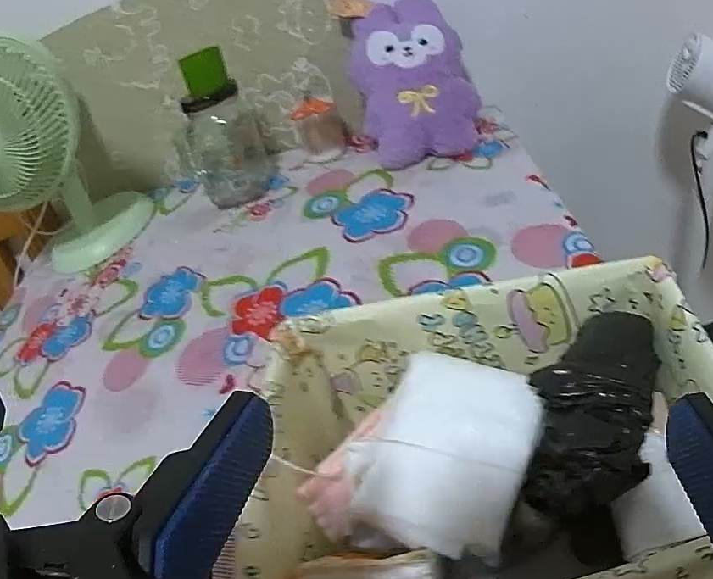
[INFO] distance from camera to the crumpled black plastic bag (millimetres): 184
[INFO] depth to the purple plush rabbit (millimetres): 547
[INFO] camera-to-point (496,521) distance (millimetres): 181
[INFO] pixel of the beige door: Not in the image.
